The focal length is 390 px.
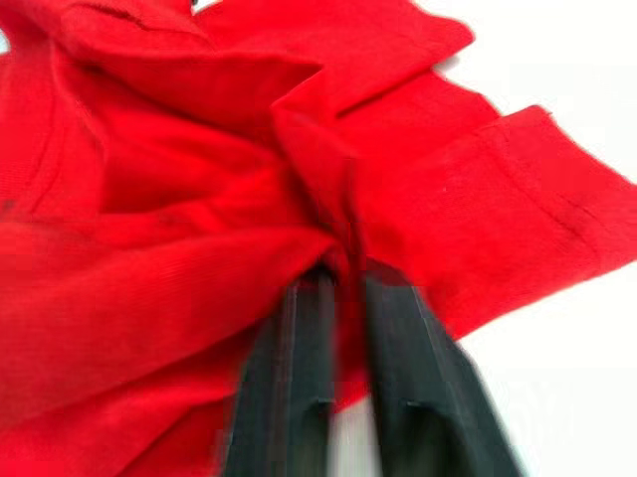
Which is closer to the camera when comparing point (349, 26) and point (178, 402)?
point (178, 402)

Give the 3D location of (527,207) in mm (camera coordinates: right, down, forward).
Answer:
(59, -9, 111)

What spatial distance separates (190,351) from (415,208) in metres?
0.068

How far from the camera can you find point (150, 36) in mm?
130

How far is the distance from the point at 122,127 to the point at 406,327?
11.2cm

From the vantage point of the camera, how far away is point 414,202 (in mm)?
110

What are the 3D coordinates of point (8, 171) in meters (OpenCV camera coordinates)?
(-0.106, -0.023, 0.131)

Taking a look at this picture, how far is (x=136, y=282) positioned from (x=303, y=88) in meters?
0.068

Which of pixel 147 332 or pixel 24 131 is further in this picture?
pixel 24 131

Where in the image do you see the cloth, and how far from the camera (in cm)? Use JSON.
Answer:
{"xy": [342, 260], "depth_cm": 8.7}

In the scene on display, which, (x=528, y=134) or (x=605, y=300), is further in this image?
(x=528, y=134)

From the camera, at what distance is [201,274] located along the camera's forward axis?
0.078 meters

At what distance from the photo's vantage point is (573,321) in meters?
0.093

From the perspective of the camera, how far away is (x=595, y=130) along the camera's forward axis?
0.115 m

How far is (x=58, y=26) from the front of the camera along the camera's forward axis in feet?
0.434

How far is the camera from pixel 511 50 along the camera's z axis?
0.468ft

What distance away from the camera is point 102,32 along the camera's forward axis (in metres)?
0.127
